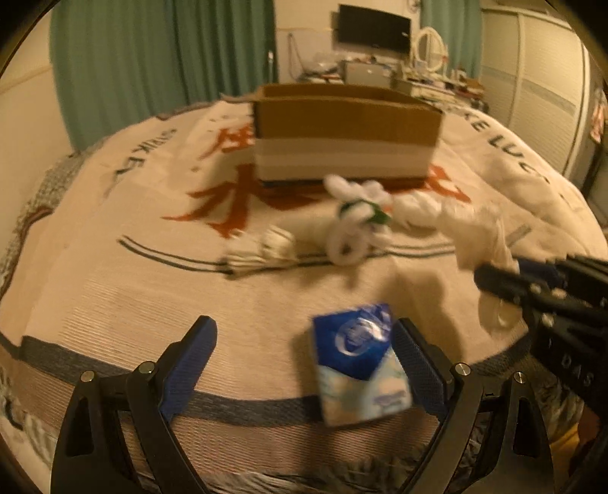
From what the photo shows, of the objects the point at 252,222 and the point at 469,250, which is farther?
the point at 252,222

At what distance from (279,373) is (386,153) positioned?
23.0cm

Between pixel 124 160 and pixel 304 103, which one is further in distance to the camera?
pixel 124 160

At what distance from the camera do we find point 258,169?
0.764ft

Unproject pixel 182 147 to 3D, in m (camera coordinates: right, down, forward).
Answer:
(-0.235, -0.213, 0.385)

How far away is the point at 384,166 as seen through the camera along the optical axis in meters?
0.236

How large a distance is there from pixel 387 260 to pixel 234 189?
0.202 meters

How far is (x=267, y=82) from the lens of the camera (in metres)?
1.750

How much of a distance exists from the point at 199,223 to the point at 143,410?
0.212m

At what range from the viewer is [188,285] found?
0.552 ft

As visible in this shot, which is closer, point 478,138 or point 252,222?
point 252,222

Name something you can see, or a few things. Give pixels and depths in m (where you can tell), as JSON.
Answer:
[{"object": "cardboard box", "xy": [345, 129], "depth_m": 0.201}, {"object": "blue-and-white tissue pack", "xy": [361, 357], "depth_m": 0.124}, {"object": "wardrobe", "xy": [547, 87]}, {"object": "cream blanket", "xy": [113, 274], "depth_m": 0.134}, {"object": "TV", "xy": [374, 28]}, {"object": "folded white cloth", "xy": [262, 247], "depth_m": 0.188}]

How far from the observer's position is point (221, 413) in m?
0.107

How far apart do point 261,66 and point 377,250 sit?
90.75 inches

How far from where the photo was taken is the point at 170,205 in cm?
24.7

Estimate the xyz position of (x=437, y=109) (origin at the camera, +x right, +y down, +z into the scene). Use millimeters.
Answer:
(163, -174, 204)

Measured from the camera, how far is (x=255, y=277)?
0.188 meters

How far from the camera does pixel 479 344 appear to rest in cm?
13.6
